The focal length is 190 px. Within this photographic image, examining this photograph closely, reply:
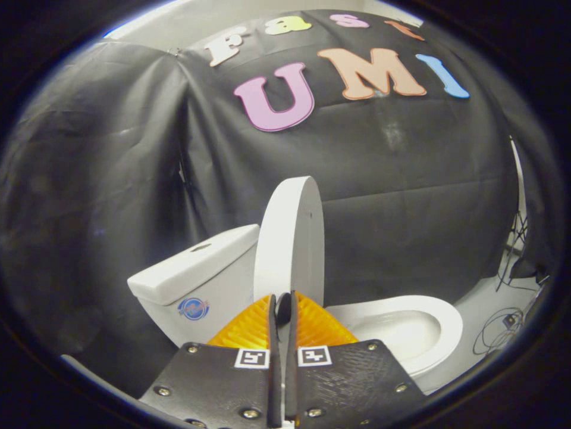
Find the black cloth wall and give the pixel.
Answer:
[94,179]

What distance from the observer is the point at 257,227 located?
48.9 cm

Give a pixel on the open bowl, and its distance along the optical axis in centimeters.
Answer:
[408, 327], 33.6 centimeters

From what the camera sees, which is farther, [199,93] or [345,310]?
[199,93]

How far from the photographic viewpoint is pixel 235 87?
2.202 ft

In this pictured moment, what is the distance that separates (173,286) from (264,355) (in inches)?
7.97

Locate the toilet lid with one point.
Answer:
(291, 238)

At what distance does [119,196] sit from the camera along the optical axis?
44.8cm

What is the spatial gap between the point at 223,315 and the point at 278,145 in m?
0.659

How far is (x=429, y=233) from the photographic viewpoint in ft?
1.839

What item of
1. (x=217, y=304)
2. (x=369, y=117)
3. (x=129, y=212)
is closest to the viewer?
(x=217, y=304)

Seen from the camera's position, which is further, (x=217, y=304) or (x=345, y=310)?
(x=345, y=310)

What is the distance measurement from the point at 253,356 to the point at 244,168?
30.29 inches

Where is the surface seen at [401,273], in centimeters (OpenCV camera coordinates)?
(45.2, 25.7, 62.6)

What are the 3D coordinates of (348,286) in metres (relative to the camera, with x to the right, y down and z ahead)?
(0.257, 0.335, 0.715)

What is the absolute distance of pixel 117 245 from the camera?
0.420 m

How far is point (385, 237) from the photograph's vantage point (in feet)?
2.057

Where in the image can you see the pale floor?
(484, 304)

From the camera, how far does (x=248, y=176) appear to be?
0.762 metres

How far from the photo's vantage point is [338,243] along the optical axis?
69.5cm

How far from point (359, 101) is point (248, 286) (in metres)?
0.734
